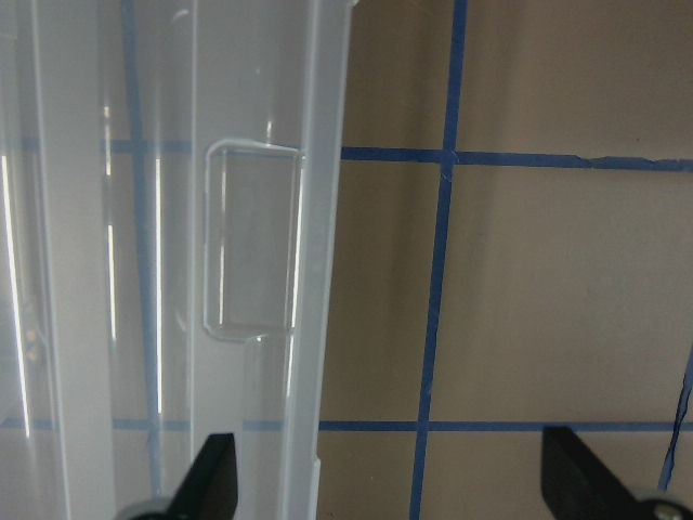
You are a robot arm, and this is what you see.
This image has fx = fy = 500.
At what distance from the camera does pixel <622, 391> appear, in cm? 45.3
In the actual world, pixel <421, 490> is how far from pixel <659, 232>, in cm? 31.2
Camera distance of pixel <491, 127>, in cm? 38.7
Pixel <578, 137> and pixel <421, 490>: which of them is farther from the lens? pixel <421, 490>
